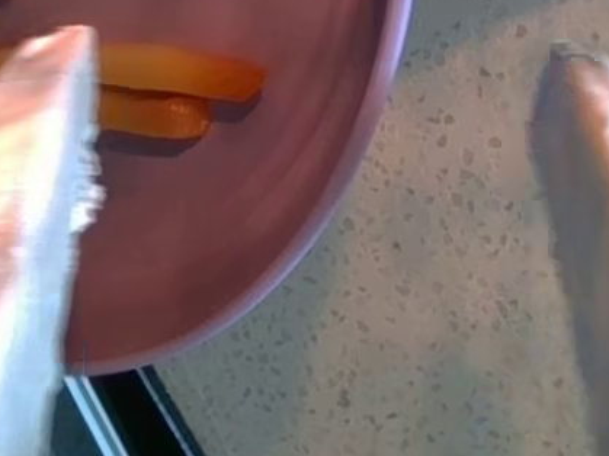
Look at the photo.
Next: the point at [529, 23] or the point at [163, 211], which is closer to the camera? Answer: The point at [163, 211]
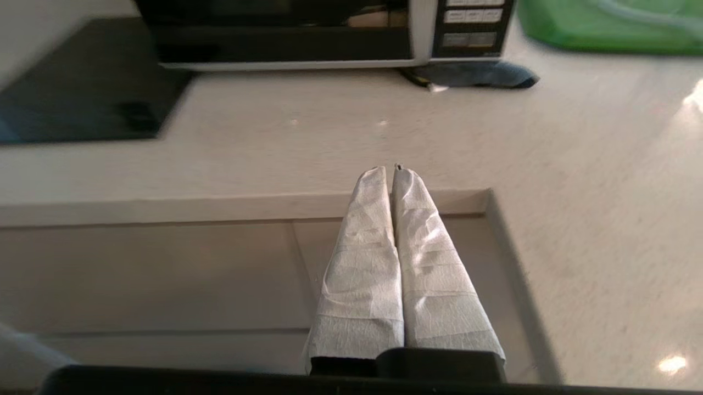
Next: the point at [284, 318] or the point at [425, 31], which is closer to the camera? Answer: The point at [425, 31]
